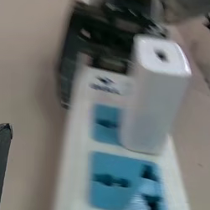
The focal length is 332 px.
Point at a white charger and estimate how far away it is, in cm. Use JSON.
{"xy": [155, 95], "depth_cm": 14.0}
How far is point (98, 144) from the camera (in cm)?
15.1
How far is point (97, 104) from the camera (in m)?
0.18
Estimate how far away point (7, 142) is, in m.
0.10
